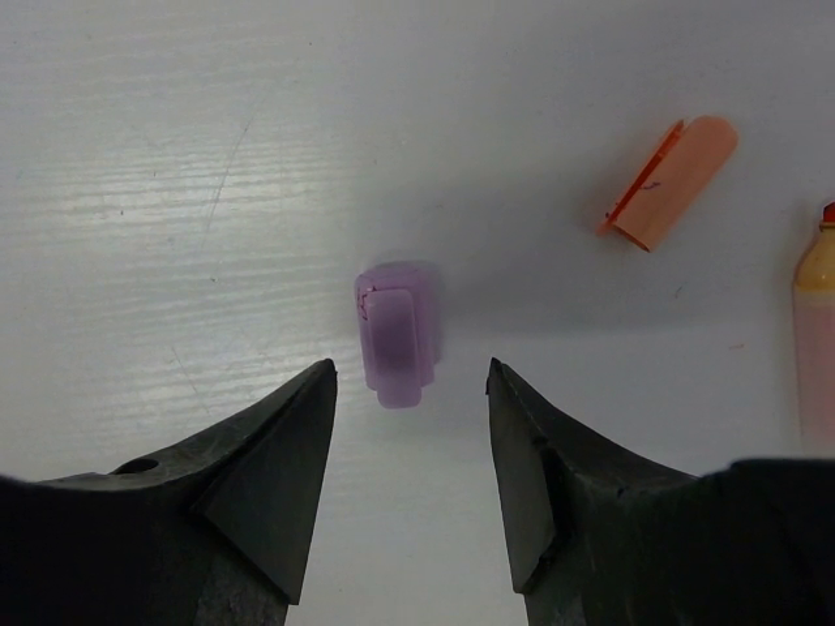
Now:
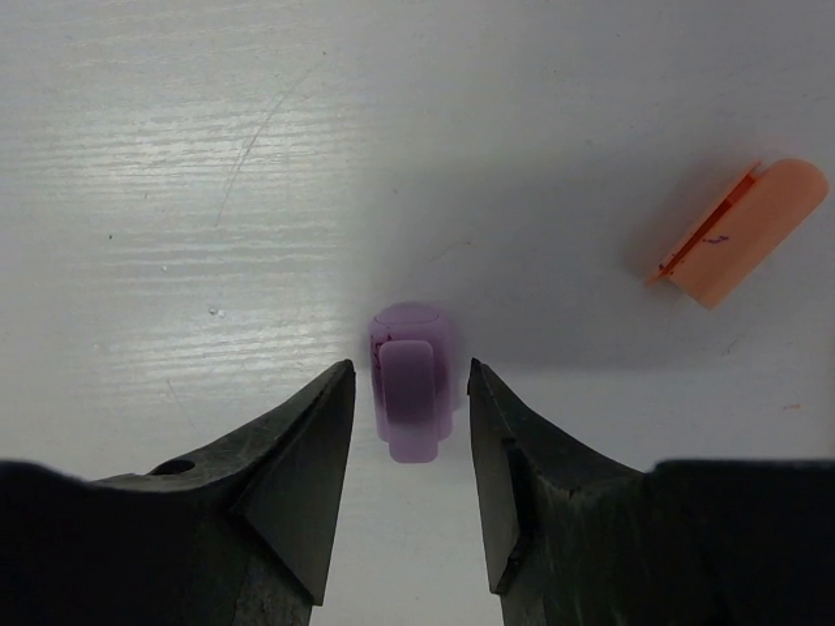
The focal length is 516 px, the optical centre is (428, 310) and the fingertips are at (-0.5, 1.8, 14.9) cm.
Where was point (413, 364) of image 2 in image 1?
[395, 312]
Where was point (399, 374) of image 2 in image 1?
[384, 323]
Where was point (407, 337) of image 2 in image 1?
[389, 287]
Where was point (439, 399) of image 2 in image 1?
[419, 346]
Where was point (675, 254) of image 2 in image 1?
[618, 203]
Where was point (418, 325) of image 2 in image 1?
[398, 277]
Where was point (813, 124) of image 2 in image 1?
[725, 91]
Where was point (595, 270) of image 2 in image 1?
[553, 226]
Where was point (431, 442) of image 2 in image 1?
[415, 388]
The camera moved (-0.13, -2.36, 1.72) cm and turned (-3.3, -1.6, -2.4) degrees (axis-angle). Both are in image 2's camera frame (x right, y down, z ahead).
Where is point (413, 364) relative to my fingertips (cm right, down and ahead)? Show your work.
In image 1: (395, 312)
Lens distortion: small
With the camera's turn undone = (395, 312) rotated by (3.3, 1.6, 2.4) degrees = (410, 281)
Disparity in y = 281 - 364 = -83 px
Pixels from centre = 281 - 310 = -29 px
Depth = (focal length · move down - pixels from centre · move ahead) / disparity = (516 · (-2.36) - (-29) · 1.72) / (-83) = (-1217.76 - (-49.88)) / (-83) = -1167.88 / (-83) = 14.1 cm
Right of the camera = (x - centre x) · depth / focal length = (413 - 428) · 14.1 / 516 = -0.4 cm
Down from the camera = (y - centre y) · depth / focal length = (364 - 310) · 14.1 / 516 = 1.5 cm
Offset = (right, down, depth) - fingertips = (-0.4, 1.5, 14.1) - (-0.5, 1.8, 14.9) = (0.1, -0.3, -0.8) cm
If I closed now, would that point be between the fingertips? yes
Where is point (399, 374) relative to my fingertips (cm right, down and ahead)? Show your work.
In image 1: (384, 323)
Lens distortion: small
With the camera's turn undone = (384, 323) rotated by (3.3, 1.6, 2.4) degrees = (399, 292)
Disparity in y = 292 - 374 = -82 px
Pixels from centre = 292 - 310 = -18 px
Depth = (focal length · move down - pixels from centre · move ahead) / disparity = (516 · (-2.36) - (-18) · 1.72) / (-82) = (-1217.76 - (-30.96)) / (-82) = -1186.8 / (-82) = 14.5 cm
Right of the camera = (x - centre x) · depth / focal length = (399 - 428) · 14.5 / 516 = -0.8 cm
Down from the camera = (y - centre y) · depth / focal length = (374 - 310) · 14.5 / 516 = 1.8 cm
Offset = (right, down, depth) - fingertips = (-0.8, 1.8, 14.5) - (-0.5, 1.8, 14.9) = (-0.3, 0.0, -0.4) cm
If I closed now, would that point be between the fingertips? yes
